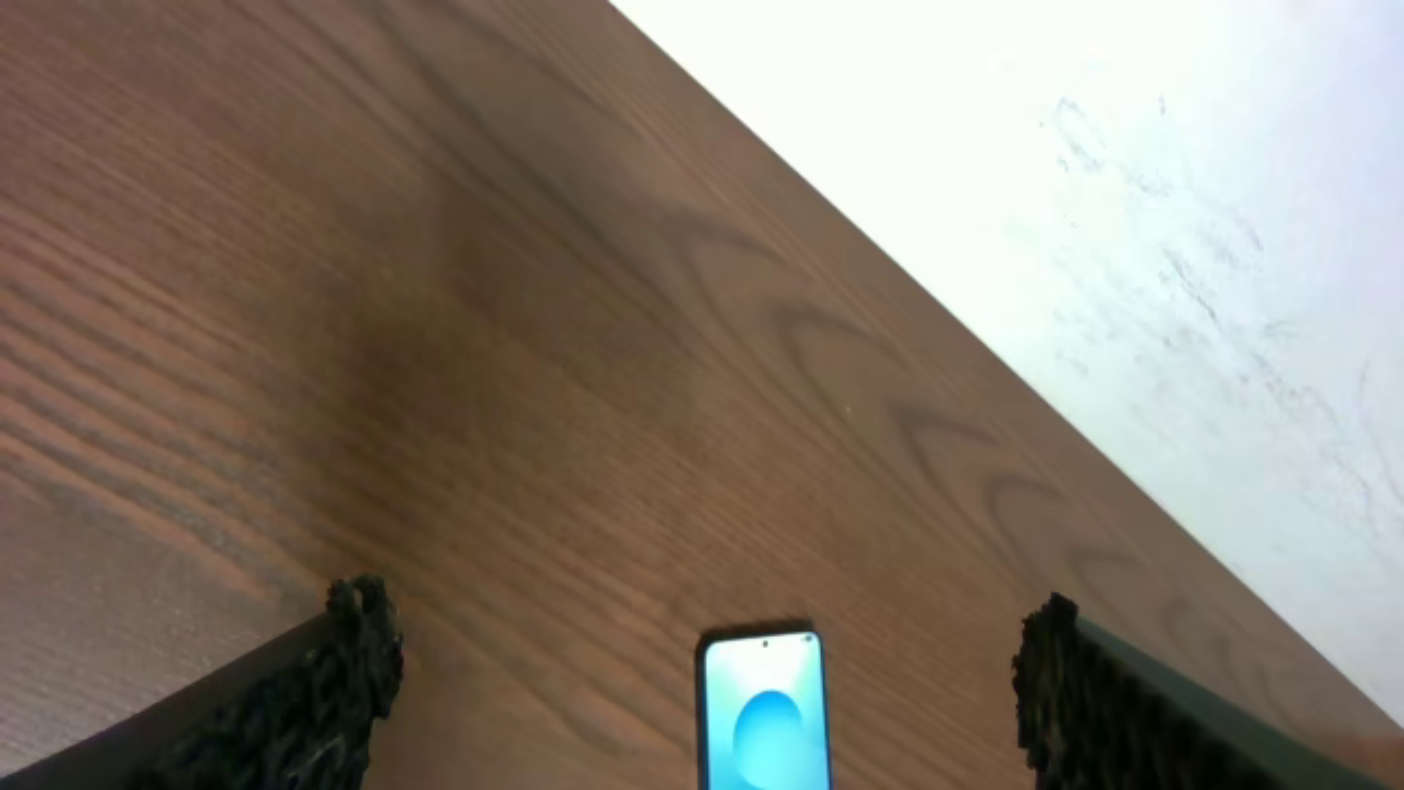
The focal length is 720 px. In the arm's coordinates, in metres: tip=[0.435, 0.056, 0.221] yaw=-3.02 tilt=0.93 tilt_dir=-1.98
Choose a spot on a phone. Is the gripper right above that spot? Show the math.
Phone: pixel (762, 712)
Going straight down, the gripper lands at: (376, 625)
Offset right in the image ≈ 0.181 m
Offset up in the image ≈ -0.040 m
Image right, in the arm's axes = (cos(yaw), sin(yaw)) = (cos(-3.02), sin(-3.02)) = (-0.993, -0.121)
Image up, in the arm's axes = (-sin(yaw), cos(yaw)) = (0.121, -0.993)
Move = offset right · image right + offset up · image up = 0.181 · (-0.993, -0.121) + (-0.040) · (0.121, -0.993) = (-0.185, 0.018) m
Goal = tip + move = (0.435, 0.056) + (-0.185, 0.018) = (0.250, 0.074) m
Length of the move = √((-0.185)² + 0.018²) = 0.186 m
Lined up (within 0.02 m)? 0.186 ≥ 0.02, so no
